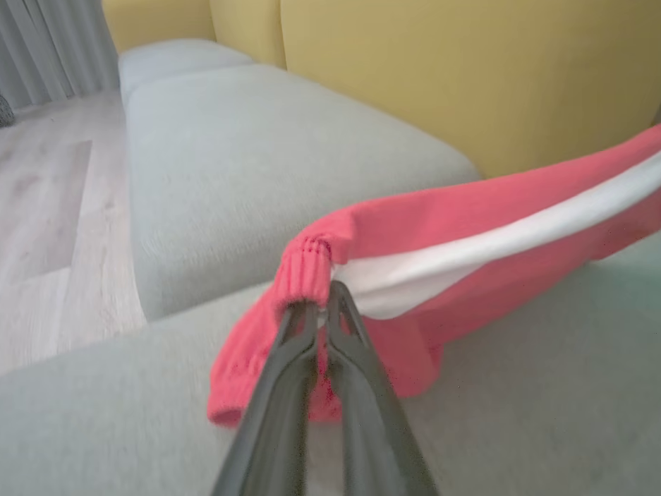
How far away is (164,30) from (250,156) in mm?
2269

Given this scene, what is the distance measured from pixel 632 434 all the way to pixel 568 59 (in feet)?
1.593

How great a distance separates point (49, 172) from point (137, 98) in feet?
2.865

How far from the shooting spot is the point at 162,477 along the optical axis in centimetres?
18.2

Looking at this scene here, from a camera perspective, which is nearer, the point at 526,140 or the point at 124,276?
the point at 526,140

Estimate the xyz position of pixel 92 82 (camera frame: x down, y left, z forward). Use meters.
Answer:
(-1.413, 2.027, 2.857)

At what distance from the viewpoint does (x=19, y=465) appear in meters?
0.194

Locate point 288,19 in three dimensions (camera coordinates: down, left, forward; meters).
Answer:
(-0.794, 0.145, 1.205)

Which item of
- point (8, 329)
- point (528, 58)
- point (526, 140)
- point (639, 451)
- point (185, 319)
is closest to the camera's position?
point (639, 451)

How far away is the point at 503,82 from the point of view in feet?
1.795

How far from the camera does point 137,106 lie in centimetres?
96.6

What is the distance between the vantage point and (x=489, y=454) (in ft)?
0.587

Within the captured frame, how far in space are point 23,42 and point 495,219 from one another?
3728 millimetres

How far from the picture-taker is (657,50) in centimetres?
49.7

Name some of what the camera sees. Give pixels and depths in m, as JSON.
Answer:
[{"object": "garment", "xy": [504, 219], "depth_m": 0.161}, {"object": "yellow backrest", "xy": [468, 63], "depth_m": 0.595}]

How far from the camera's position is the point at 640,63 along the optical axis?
0.498 metres

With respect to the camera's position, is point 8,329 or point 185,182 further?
point 8,329

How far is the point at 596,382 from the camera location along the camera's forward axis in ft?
0.680
